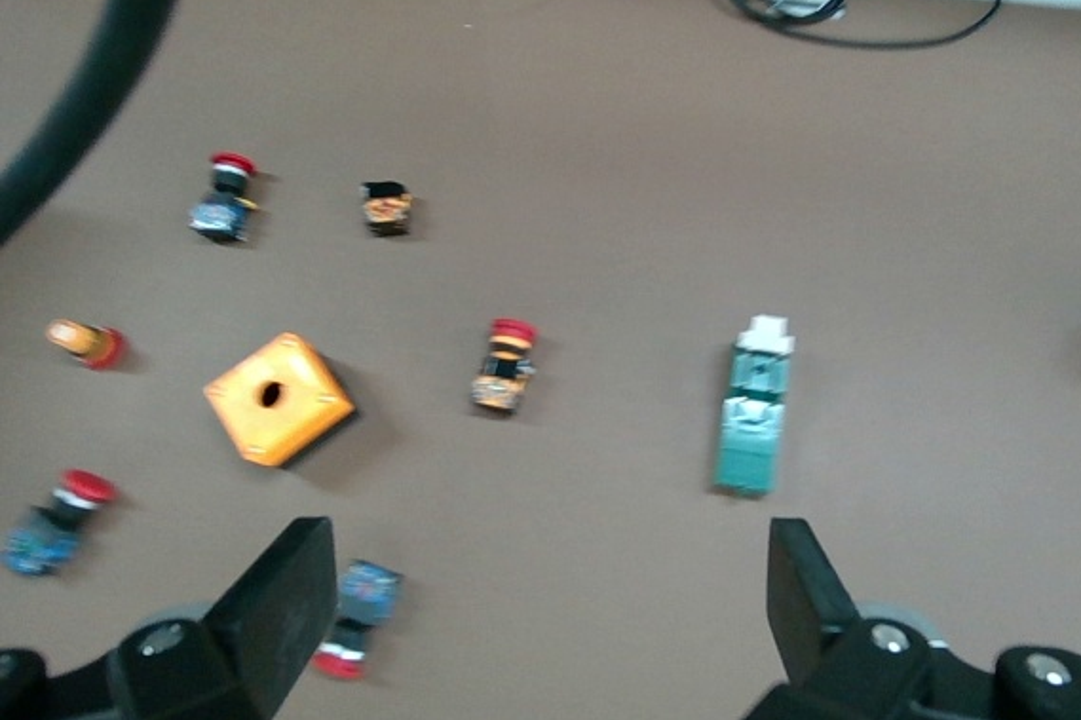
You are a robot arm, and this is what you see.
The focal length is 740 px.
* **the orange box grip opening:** 9 cm
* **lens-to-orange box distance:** 58 cm
